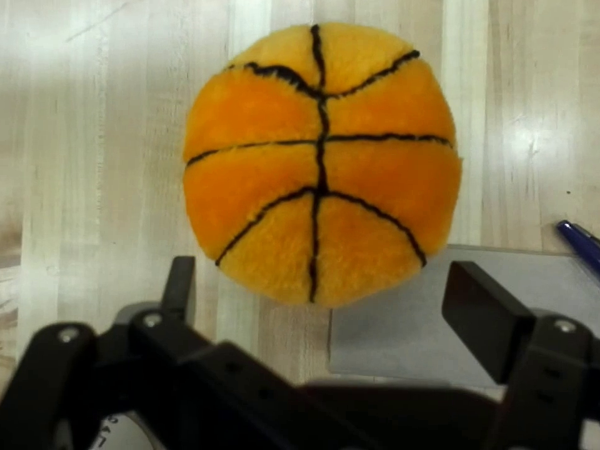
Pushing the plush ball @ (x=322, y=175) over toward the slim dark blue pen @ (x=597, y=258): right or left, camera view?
Right.
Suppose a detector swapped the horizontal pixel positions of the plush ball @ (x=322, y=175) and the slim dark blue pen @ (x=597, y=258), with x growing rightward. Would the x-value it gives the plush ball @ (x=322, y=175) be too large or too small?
Too large.
